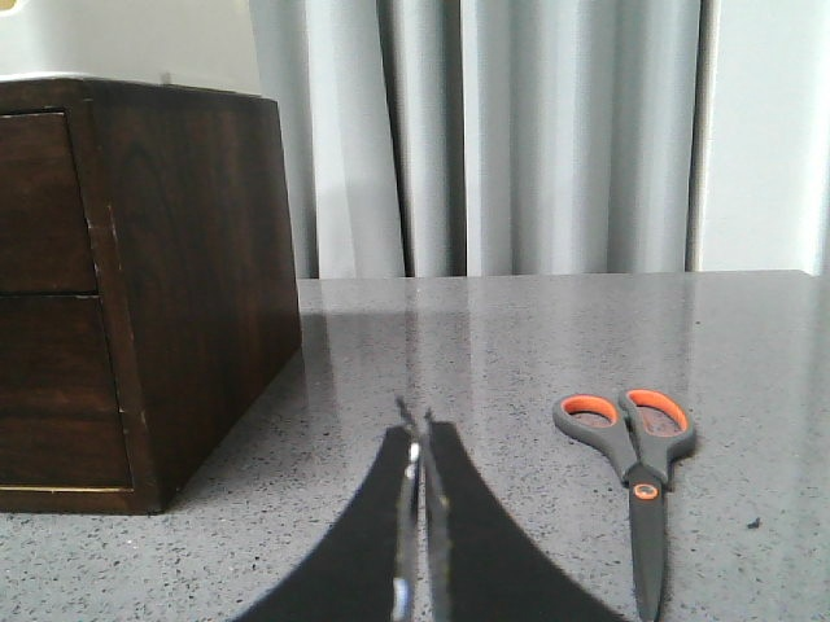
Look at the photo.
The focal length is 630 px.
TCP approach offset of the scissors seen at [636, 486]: 158 mm
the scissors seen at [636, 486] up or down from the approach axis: down
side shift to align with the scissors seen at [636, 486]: right 106 mm
